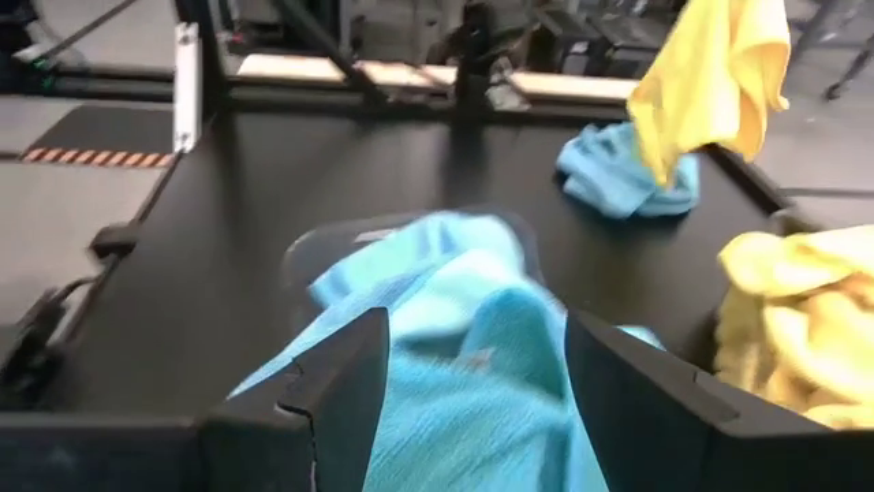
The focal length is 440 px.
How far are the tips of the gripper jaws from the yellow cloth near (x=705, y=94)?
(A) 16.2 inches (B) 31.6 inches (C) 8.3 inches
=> (A)
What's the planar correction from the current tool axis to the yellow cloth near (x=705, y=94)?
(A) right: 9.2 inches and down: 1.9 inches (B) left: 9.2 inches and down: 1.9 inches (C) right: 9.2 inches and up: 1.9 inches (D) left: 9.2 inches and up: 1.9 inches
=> (C)
